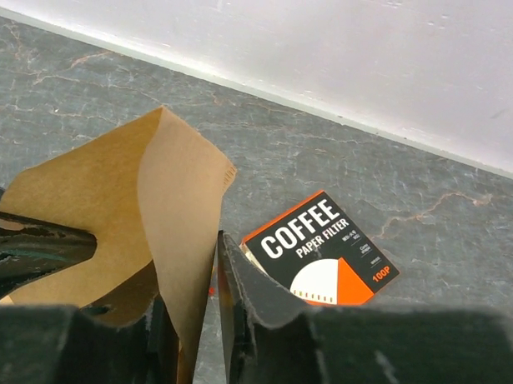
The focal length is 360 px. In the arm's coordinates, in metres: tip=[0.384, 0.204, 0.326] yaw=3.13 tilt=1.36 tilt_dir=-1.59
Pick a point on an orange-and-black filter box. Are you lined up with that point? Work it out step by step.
Orange-and-black filter box: at (310, 247)
Where the gripper would land, going straight down: (200, 241)
Error right in the image: about 0.135 m
Error up in the image: about 0.092 m
Image right, in the arm's axes = (cos(yaw), sin(yaw)) = (cos(3.13), sin(3.13)) = (-1.000, 0.012)
Image up, in the arm's axes = (-sin(yaw), cos(yaw)) = (-0.012, -1.000)
Move = error right * image right + error up * image up = 0.135 * (-1.000, 0.012) + 0.092 * (-0.012, -1.000) = (-0.136, -0.090) m
Target = tip + move = (0.384, 0.204) + (-0.136, -0.090) = (0.248, 0.114) m
Length of the move = sqrt((-0.136)^2 + (-0.090)^2) = 0.163 m
Lined up (within 0.02 m)? 0.163 >= 0.02, so no
